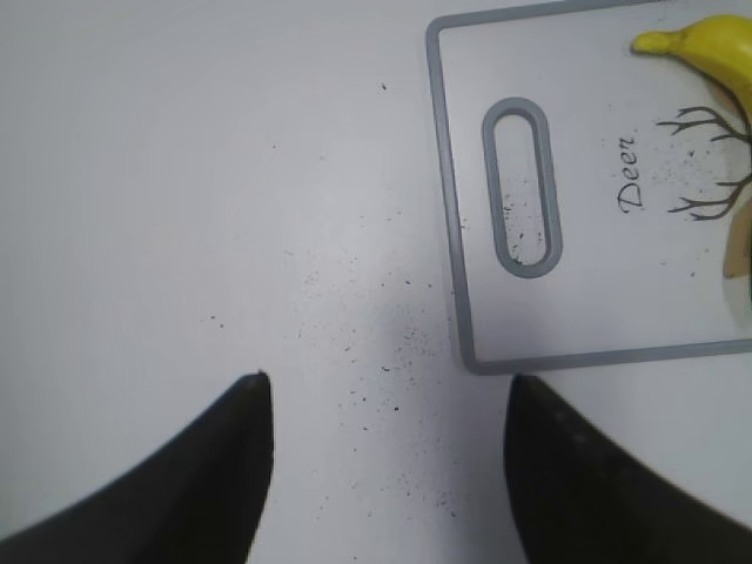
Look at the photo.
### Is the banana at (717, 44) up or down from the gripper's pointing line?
Up.

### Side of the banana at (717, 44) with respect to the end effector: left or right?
Right.

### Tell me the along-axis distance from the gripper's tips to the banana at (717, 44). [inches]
~9.7 in.

